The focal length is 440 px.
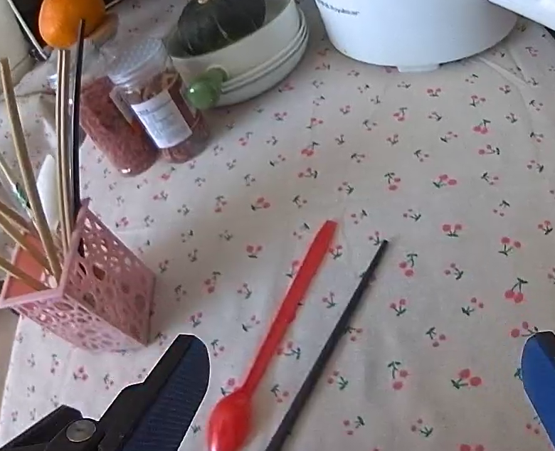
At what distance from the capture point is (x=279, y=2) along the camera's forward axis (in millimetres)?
432

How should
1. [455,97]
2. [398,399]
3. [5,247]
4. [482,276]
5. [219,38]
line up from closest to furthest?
[398,399]
[482,276]
[455,97]
[219,38]
[5,247]

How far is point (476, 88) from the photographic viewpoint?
356 mm

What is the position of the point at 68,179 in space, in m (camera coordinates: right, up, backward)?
(-0.137, 0.028, -0.262)

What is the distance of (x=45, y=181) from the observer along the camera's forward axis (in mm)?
278

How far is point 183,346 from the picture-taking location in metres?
0.11

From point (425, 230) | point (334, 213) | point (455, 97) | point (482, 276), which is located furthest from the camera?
point (455, 97)

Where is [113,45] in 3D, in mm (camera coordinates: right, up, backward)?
(-172, 176, -394)

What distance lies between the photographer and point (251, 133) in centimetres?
42.5

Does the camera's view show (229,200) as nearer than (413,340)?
No

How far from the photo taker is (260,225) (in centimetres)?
35.3

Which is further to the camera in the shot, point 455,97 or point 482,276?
point 455,97

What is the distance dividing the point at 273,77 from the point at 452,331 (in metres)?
0.31

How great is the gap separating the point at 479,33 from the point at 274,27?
196 millimetres

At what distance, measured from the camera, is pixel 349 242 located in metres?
0.31

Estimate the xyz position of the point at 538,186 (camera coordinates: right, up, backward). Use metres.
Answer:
(0.188, 0.028, -0.277)

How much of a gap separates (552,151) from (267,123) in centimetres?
26.4

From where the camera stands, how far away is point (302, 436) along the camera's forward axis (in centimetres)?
24.2

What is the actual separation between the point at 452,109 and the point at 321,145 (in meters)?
0.12

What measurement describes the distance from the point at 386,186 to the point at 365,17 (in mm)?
159

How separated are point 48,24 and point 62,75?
270 millimetres

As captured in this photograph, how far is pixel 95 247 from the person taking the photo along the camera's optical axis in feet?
0.97
